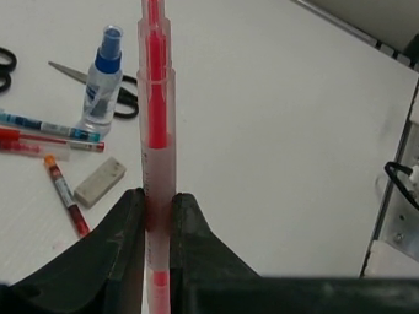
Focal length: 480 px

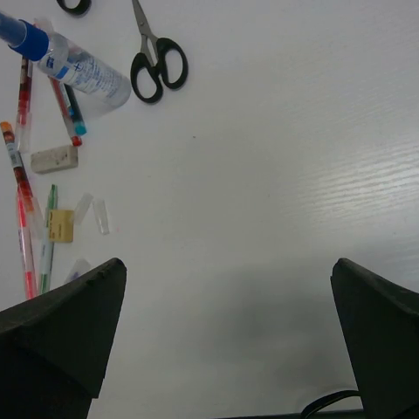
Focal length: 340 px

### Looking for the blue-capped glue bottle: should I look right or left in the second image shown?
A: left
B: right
A

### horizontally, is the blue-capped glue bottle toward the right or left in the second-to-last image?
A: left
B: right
A

